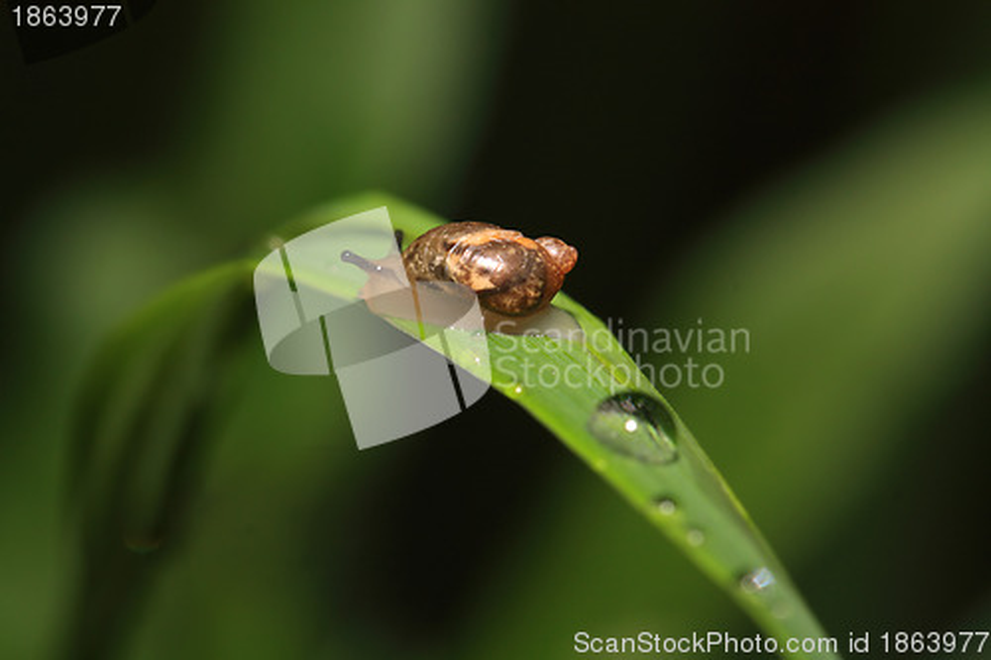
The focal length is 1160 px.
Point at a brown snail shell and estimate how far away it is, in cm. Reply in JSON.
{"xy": [492, 264], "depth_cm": 7.7}
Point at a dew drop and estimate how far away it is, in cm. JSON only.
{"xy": [635, 427], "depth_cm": 5.8}
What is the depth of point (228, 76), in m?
0.088
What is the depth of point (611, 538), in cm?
8.0
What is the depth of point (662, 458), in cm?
5.6
